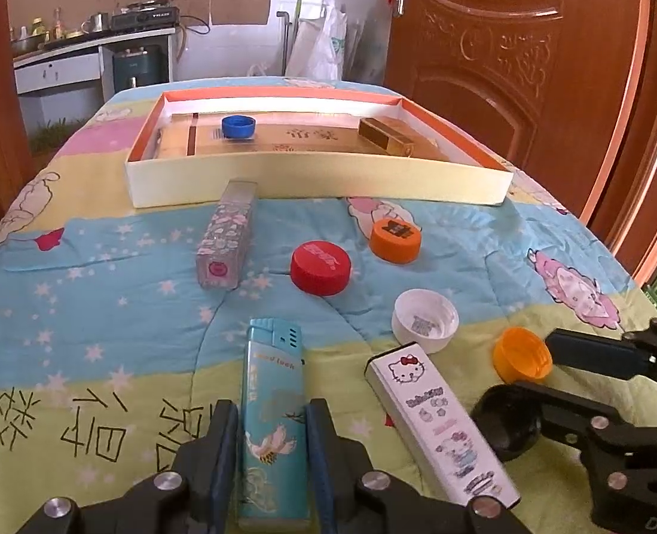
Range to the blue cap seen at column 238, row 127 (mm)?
300
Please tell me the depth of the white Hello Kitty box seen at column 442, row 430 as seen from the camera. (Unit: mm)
117
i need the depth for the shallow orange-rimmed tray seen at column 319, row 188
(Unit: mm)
249
